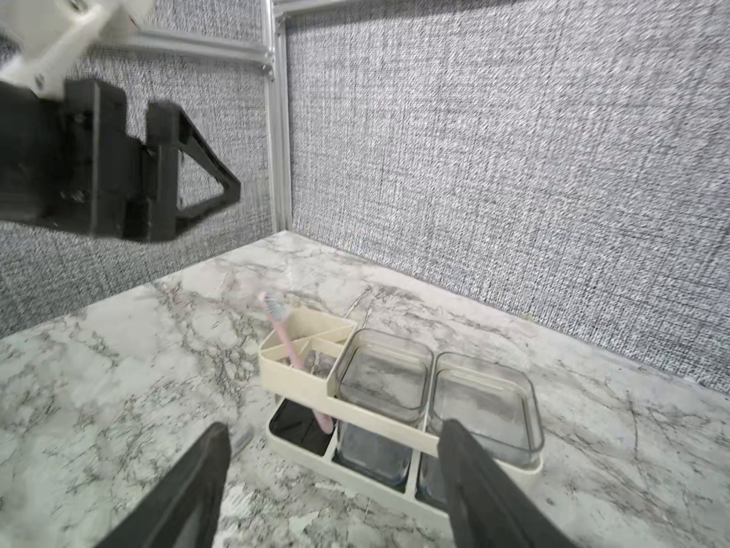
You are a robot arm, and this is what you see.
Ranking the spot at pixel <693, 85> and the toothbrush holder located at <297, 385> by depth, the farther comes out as the spot at pixel <693, 85>.
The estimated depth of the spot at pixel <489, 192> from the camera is 55 cm.
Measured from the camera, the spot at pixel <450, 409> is 25 cm away.
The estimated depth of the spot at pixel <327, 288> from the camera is 61 cm.
